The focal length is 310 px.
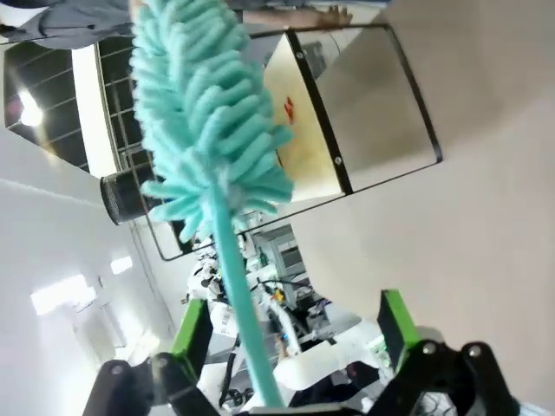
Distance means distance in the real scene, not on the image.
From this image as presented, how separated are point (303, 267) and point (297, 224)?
137.3 cm

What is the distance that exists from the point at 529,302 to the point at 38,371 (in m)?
2.418

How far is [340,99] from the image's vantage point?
0.552m

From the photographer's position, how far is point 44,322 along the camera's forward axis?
70.40 inches

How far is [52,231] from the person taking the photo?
7.998 feet

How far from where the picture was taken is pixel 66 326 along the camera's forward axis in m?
2.085

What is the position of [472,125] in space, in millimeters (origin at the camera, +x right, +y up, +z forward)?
(224, 103, 300)

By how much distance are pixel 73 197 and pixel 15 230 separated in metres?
1.480

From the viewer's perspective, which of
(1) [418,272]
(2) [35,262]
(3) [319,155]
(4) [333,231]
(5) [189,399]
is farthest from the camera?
(2) [35,262]

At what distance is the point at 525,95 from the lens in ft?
0.715

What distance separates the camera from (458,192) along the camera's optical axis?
0.357 meters

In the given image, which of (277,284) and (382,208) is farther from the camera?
(277,284)

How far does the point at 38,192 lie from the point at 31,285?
3.271ft

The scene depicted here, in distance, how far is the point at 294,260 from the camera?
2718mm

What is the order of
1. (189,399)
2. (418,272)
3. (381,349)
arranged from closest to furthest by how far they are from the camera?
1. (189,399)
2. (418,272)
3. (381,349)

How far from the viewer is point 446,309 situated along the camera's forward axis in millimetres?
445

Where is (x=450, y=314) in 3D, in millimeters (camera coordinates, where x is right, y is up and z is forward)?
(282, -163, 437)

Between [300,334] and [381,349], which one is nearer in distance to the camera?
[381,349]

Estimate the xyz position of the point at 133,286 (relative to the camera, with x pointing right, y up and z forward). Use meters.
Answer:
(-2.228, -1.110, 4.371)

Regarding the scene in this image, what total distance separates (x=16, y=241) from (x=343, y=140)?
2.444 meters

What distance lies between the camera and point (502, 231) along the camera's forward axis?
30.1 cm

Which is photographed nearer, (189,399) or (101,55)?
(189,399)

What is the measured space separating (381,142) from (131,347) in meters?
3.829
